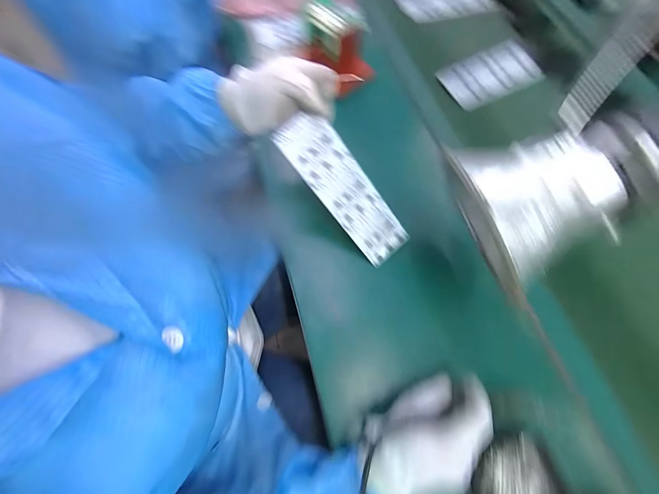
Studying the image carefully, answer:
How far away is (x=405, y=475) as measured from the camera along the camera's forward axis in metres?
0.261

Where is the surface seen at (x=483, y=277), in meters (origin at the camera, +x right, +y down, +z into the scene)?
(0.226, 0.045, 0.412)

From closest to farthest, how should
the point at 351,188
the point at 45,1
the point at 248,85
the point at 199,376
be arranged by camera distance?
the point at 199,376, the point at 248,85, the point at 351,188, the point at 45,1

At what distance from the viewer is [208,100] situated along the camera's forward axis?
0.335 metres

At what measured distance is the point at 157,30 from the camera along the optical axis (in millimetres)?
511

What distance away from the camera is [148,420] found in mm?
208

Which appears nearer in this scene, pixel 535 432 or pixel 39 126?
pixel 39 126

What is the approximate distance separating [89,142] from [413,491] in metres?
0.408

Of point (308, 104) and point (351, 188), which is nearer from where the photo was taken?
point (308, 104)

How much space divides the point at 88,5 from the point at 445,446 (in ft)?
2.614

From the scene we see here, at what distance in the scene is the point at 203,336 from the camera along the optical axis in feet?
0.875

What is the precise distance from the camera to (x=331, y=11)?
0.471 m

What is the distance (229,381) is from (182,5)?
651 mm

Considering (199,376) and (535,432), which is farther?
(535,432)

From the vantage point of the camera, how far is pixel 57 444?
0.165 meters

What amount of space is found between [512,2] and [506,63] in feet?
0.679

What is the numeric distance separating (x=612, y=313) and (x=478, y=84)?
44.6 centimetres

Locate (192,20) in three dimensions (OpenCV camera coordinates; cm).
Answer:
(-26.1, -43.2, 53.7)

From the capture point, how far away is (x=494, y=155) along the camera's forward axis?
0.272 meters

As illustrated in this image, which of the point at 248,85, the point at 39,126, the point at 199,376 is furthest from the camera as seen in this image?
the point at 248,85

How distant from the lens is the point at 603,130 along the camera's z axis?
237mm

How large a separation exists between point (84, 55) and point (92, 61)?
13mm

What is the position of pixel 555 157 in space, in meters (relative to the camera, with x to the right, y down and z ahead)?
(0.202, -0.080, 0.252)
